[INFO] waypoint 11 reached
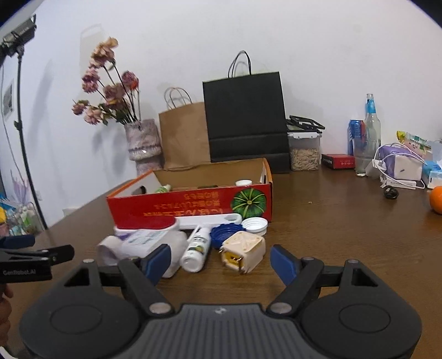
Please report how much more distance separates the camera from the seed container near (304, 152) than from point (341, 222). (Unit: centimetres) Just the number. 30.0
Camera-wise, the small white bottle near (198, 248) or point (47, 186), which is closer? small white bottle near (198, 248)
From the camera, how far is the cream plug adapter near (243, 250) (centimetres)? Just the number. 23.3
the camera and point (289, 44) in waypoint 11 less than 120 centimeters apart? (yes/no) Yes.
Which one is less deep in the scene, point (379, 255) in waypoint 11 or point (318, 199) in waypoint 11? point (379, 255) in waypoint 11
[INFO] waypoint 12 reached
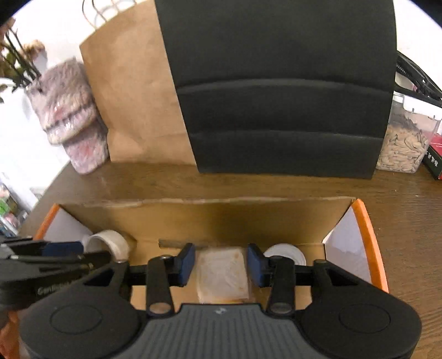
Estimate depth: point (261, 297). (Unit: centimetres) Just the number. 15.2
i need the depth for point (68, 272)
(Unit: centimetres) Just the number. 10.4
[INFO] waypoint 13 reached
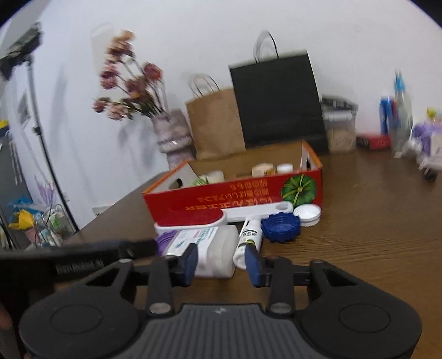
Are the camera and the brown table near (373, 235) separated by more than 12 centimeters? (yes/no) Yes.
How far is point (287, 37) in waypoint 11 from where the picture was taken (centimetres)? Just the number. 54.4
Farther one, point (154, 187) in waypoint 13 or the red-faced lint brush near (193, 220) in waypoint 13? point (154, 187) in waypoint 13
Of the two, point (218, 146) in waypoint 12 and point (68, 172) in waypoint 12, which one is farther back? point (68, 172) in waypoint 12
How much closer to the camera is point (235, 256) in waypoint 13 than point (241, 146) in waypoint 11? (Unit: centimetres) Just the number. 40.4
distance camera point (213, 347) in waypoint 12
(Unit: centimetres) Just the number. 4.1
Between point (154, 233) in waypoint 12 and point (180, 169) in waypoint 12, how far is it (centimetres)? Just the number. 13.3
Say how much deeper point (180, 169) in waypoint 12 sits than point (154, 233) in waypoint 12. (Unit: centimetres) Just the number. 10.2
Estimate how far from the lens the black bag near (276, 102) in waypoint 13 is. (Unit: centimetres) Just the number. 54.9
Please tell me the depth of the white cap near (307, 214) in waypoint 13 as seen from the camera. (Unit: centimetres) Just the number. 28.0
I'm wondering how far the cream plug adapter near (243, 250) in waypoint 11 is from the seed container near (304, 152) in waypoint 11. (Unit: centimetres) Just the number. 49.0
